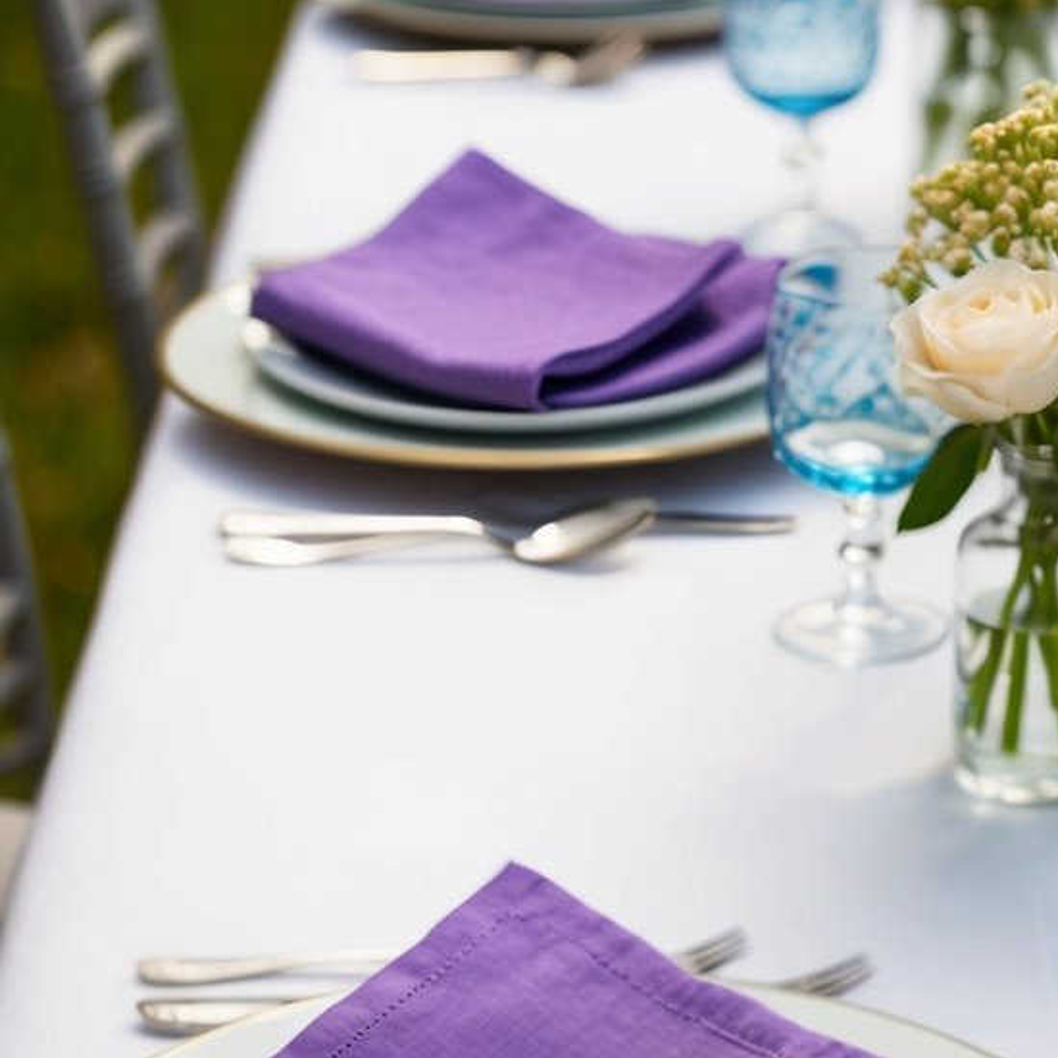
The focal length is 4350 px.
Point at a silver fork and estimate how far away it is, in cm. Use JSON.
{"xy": [245, 1005], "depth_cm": 125.6}
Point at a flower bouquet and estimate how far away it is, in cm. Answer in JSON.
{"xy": [1055, 414], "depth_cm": 134.8}
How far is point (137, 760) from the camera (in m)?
1.42
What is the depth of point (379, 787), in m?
1.40
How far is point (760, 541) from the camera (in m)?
1.60
